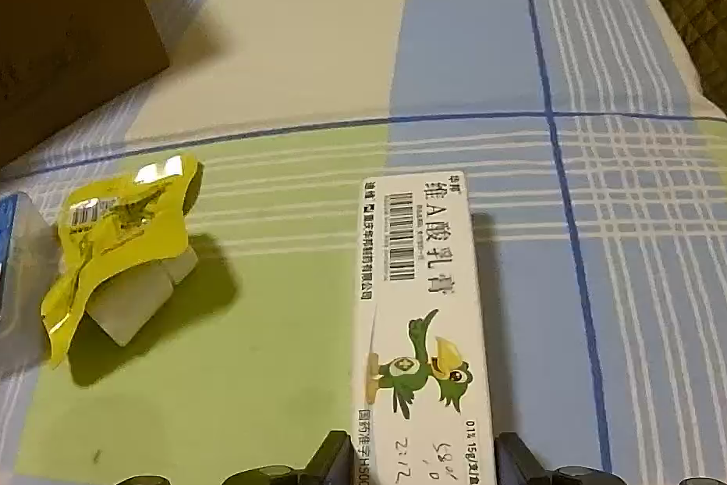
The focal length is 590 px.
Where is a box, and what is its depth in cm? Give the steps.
Position in the image: (418, 370)
Opposite edges: (353, 356), (484, 356)
Span in the image = 484 - 353 = 131 px
True span ≈ 3.3 cm
Distance from the camera = focal length · true span / span in the image = 590 · 3.3 / 131 = 14.9 cm
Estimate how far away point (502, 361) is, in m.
0.196
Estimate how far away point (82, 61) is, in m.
0.271
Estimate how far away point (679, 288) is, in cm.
20.4
